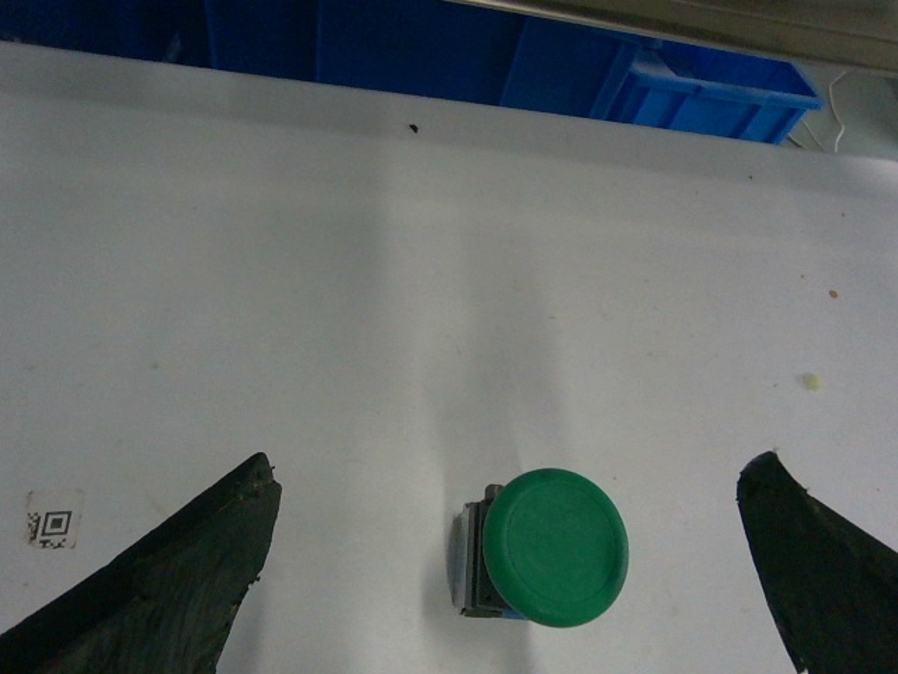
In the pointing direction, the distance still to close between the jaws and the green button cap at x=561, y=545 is 0.8in.
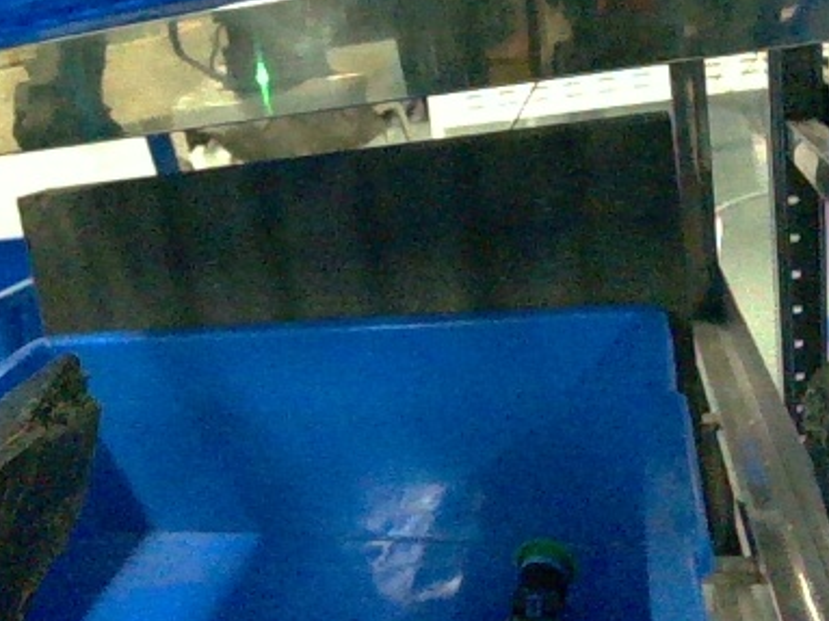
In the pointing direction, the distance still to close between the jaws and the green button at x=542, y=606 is 9.0in.
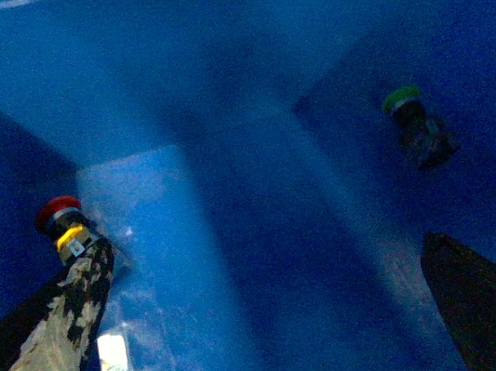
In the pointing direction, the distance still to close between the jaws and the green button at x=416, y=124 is 9.2in.
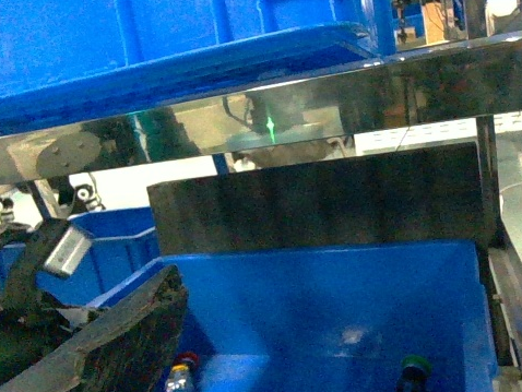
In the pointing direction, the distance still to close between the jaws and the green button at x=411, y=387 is 9.2in.
